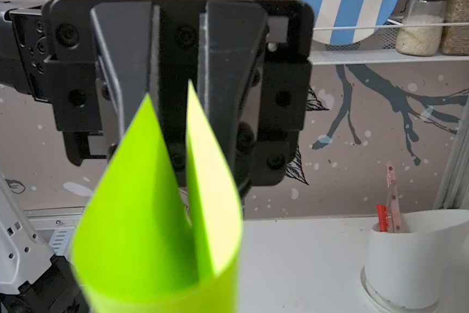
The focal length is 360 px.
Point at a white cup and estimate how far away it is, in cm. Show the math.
Pixel: (410, 259)
Edges: (385, 312), (429, 210)
Size in pixels = √((429 − 385)² + (312 − 210)²) = 111 px
Physical size ≈ 16.2 cm
Depth = focal length × physical size ÷ size in pixels = 360 × 16.2 ÷ 111 = 52.5 cm
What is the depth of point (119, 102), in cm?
9.6
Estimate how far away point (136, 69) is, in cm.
10.3
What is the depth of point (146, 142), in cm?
7.9
